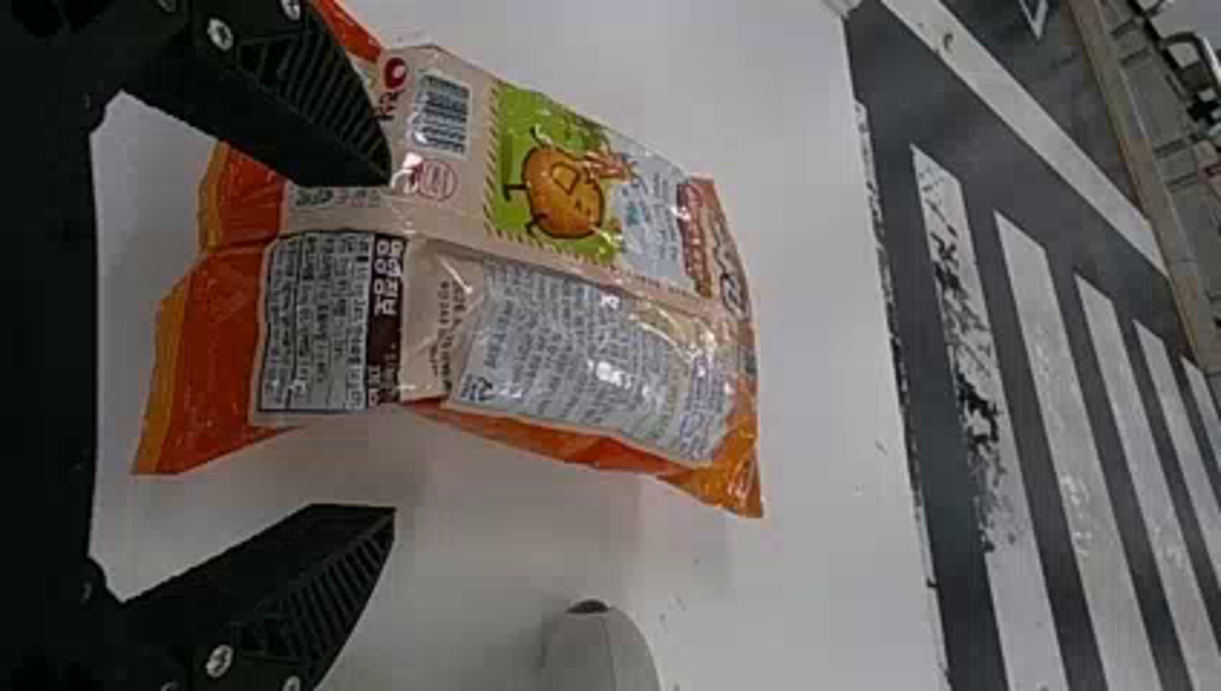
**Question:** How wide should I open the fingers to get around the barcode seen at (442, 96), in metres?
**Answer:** About 0.016 metres.

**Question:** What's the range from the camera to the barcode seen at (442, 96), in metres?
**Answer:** About 0.211 metres.

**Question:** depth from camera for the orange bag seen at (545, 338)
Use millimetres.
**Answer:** About 204 millimetres.

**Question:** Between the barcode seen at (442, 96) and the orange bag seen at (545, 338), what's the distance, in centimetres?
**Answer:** About 9.0 centimetres.

